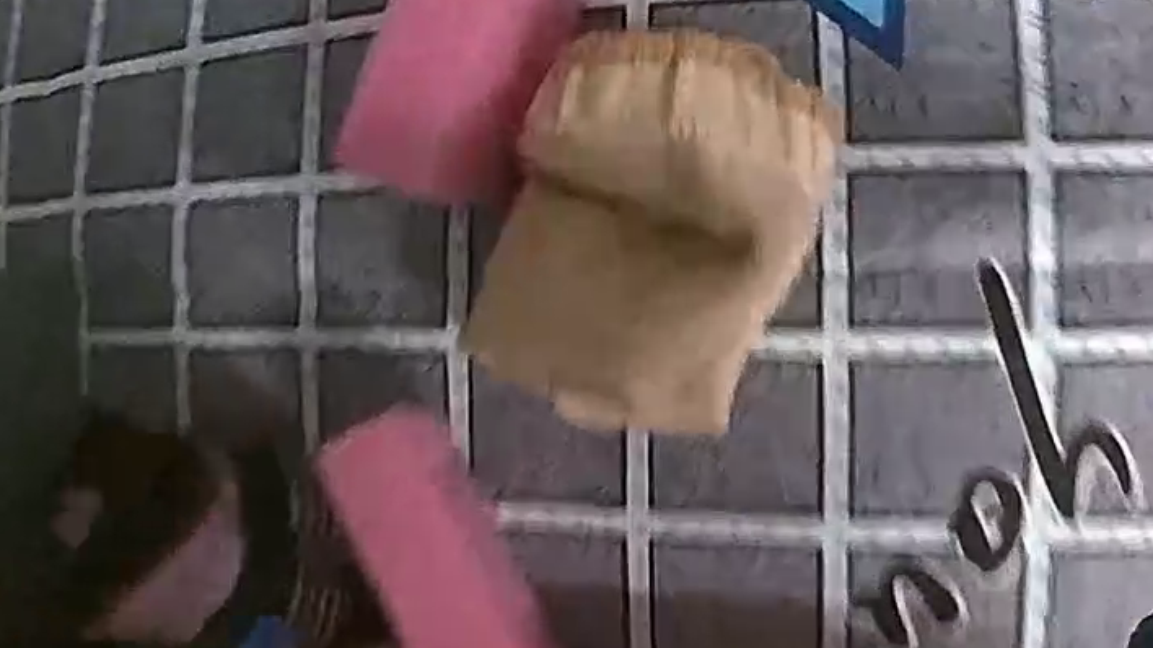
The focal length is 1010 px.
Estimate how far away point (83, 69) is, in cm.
25.5
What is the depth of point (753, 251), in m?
0.166
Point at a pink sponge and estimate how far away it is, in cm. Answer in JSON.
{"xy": [468, 622], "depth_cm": 18.1}
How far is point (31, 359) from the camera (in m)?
0.236
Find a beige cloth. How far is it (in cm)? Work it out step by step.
Location: (666, 212)
Edges: (598, 425), (712, 34)
Span in the image = √((712 − 598)² + (425 − 34)²) = 407 px
Real span ≈ 7.0 cm
Distance from the camera = focal length × real span / span in the image = 1010 × 7.0 / 407 = 17.4 cm
